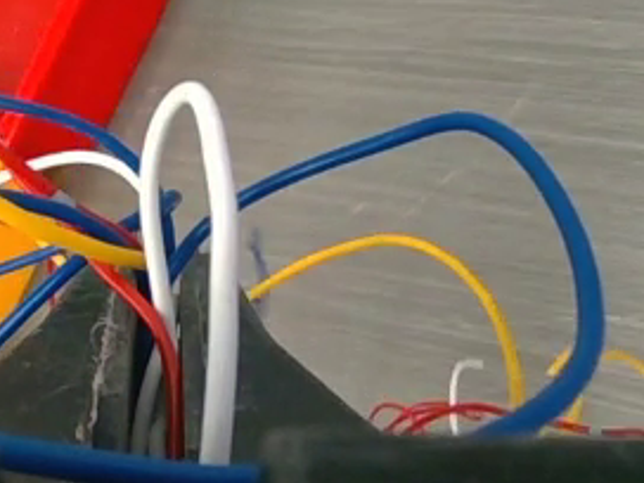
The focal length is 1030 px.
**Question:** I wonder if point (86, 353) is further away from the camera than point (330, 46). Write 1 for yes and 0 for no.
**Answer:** 0

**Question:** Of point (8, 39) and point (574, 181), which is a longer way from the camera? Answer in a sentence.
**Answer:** That would be point (8, 39).

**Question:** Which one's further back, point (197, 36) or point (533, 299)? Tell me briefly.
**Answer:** Point (197, 36).

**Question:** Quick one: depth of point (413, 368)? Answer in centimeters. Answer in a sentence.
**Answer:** Point (413, 368) sits about 44.8 centimetres away.

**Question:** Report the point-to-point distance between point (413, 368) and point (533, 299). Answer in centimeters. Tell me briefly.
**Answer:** About 5.7 centimetres apart.

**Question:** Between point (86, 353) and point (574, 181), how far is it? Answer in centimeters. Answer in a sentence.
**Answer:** That's roughly 36.7 centimetres.

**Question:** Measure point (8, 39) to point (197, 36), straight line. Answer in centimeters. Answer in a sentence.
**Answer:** My estimate is 11.7 centimetres.

